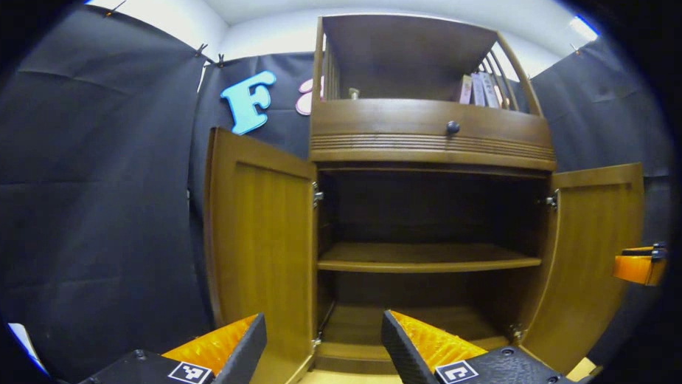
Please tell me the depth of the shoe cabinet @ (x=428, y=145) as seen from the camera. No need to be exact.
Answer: 16 in
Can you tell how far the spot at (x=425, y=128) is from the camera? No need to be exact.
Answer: 16 in
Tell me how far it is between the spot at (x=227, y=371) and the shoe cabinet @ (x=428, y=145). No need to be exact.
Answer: 17 in
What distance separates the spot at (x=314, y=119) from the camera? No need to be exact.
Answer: 17 in
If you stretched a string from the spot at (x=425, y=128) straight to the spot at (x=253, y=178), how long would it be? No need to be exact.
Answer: 13 in
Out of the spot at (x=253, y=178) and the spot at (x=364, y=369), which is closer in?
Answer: the spot at (x=253, y=178)
